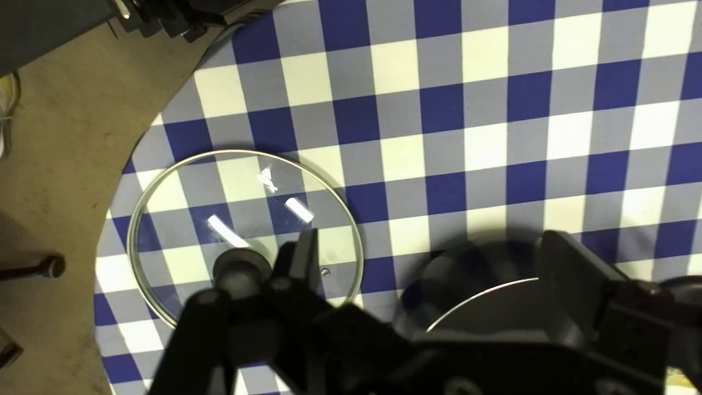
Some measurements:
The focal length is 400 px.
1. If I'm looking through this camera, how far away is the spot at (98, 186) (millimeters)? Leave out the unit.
1160
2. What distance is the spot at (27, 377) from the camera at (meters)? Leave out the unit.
1.426
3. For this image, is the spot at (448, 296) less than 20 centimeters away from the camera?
No.
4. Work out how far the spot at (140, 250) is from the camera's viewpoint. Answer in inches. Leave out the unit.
16.9
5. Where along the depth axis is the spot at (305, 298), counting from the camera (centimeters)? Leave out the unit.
11.0
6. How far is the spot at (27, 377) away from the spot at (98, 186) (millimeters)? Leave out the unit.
832
